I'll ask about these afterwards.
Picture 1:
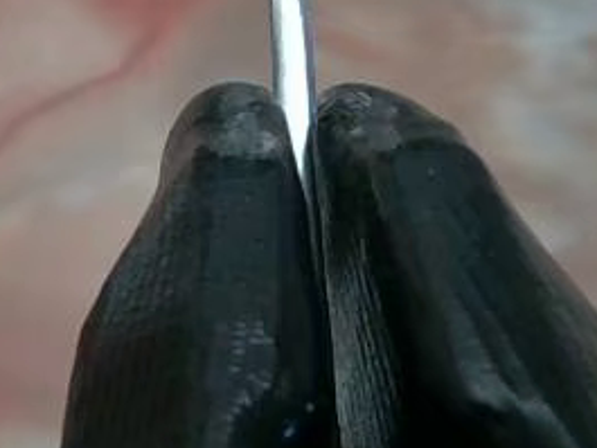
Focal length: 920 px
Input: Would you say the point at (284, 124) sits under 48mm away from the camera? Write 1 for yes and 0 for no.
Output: 0
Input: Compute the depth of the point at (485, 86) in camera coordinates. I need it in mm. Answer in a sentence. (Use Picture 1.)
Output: The point at (485, 86) has a depth from the camera of 154mm.
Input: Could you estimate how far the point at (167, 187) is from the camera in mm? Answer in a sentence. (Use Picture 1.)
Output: The z-distance from the camera to the point at (167, 187) is 77mm.
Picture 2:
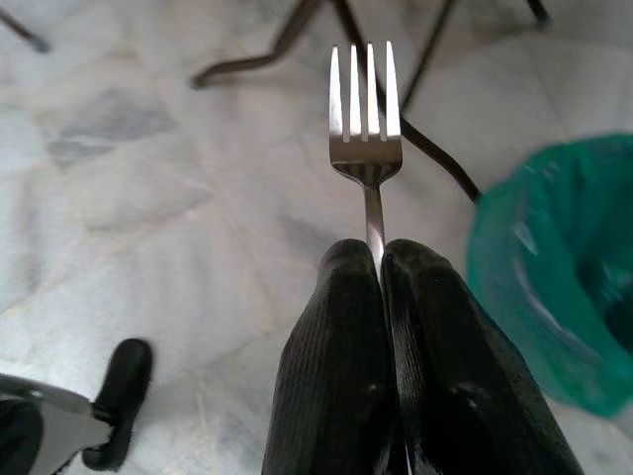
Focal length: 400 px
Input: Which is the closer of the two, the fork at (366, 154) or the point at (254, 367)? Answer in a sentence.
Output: Comparing the fork at (366, 154) with the point at (254, 367), the nearer to the camera is the fork at (366, 154).
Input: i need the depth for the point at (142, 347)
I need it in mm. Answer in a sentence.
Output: The estimated depth of the point at (142, 347) from the camera is 639mm.
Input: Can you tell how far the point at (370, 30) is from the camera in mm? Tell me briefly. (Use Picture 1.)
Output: The point at (370, 30) lies at roughly 152mm from the camera.
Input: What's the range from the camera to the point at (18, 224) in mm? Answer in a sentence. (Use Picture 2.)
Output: The z-distance from the camera to the point at (18, 224) is 750mm.
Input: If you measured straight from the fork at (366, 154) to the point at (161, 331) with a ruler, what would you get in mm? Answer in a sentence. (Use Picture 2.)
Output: The direct distance between the fork at (366, 154) and the point at (161, 331) works out to 638mm.
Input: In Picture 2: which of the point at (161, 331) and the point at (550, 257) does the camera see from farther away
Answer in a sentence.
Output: Comparing the point at (550, 257) and the point at (161, 331), the more distant object is the point at (161, 331).
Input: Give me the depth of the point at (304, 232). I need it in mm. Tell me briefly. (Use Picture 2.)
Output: The depth of the point at (304, 232) is 711mm.
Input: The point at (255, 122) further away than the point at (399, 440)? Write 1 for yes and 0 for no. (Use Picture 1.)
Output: 1
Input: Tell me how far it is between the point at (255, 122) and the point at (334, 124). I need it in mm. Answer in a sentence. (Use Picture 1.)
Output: As the crow flies, the point at (255, 122) to the point at (334, 124) is 11mm.
